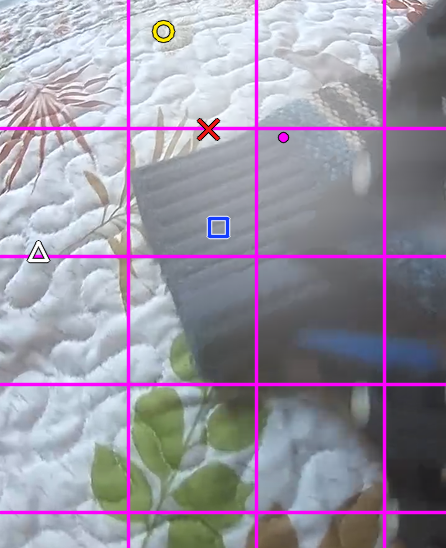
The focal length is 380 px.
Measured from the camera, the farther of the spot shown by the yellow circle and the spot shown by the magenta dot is the spot shown by the yellow circle.
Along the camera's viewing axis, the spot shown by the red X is fifteen centimetres out.
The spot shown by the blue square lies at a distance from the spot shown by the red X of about six centimetres.
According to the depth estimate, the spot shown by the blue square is twelve centimetres from the camera.
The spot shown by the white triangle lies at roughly thirteen centimetres from the camera.
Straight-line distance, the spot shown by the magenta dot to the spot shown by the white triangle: ten centimetres.
